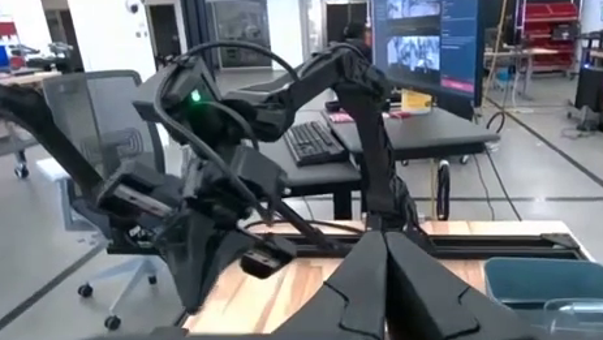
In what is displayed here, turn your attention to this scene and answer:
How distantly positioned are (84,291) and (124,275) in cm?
21.0

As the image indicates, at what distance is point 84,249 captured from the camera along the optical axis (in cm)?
284.5

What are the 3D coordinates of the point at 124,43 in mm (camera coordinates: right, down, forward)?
(-1574, -1132, 3986)

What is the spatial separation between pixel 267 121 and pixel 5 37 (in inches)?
246.17

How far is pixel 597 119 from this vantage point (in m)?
4.623

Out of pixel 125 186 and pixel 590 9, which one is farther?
pixel 590 9

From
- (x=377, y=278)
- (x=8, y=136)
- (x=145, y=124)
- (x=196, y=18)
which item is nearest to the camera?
(x=377, y=278)

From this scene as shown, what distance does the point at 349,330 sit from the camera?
0.192 ft

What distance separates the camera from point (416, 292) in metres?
0.070

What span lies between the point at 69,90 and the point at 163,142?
63.2 cm

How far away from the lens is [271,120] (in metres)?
0.492

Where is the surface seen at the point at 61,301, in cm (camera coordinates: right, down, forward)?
(-123.0, 68.2, 230.2)

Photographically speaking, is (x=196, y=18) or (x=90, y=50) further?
(x=90, y=50)

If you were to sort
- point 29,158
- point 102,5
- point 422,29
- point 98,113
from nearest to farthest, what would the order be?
point 422,29, point 98,113, point 102,5, point 29,158

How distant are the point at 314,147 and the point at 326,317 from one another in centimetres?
129.4

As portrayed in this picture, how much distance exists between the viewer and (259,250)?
431 millimetres

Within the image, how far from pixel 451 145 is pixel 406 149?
0.472ft

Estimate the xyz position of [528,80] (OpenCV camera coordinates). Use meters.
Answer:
(3.245, -1.289, 5.766)

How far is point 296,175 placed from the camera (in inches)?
47.68

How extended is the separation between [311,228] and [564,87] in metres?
6.307

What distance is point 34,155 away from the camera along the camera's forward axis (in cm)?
454.2

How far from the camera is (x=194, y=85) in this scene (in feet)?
1.380

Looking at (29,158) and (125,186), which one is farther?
(29,158)
